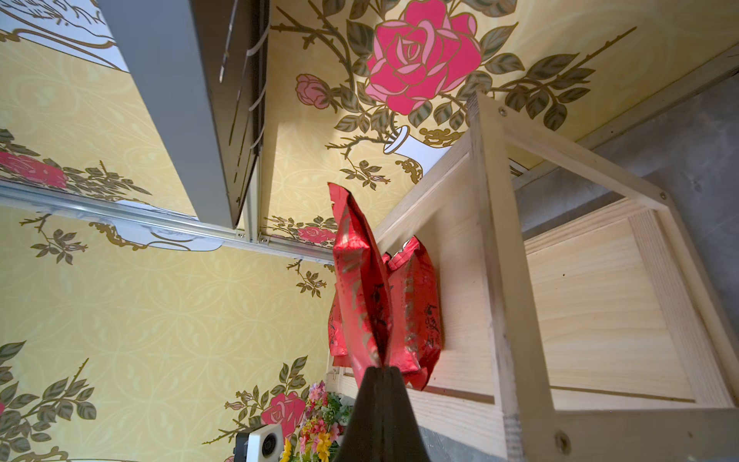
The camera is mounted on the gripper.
Operator: Compute the depth of the surface at (623,263) in camera coordinates.
Robot: 25 cm
Operator: Distance of the surface at (588,133) relative to the surface at (226,177)?
Robot: 42 cm
Operator: From where the camera stands, is the surface at (98,285) or the surface at (571,398) closer?
Robot: the surface at (571,398)
Operator: Distance of the surface at (646,79) from the lens?
Robot: 27 cm
Operator: Depth ordering question: the surface at (559,427) in front of the surface at (588,133) relative to the camera? Reply YES or NO.
Robot: YES
